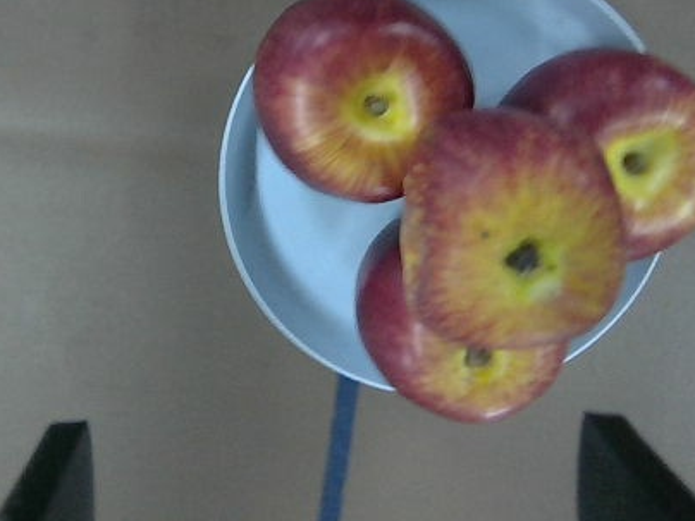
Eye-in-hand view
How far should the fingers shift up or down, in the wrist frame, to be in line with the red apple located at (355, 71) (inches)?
2.8 inches up
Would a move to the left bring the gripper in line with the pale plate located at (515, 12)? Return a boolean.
false
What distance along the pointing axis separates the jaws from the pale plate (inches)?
roughly 6.9 inches
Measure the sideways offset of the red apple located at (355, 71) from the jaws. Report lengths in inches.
0.6 inches right
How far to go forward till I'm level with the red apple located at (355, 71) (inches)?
roughly 4.3 inches
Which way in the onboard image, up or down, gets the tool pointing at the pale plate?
up
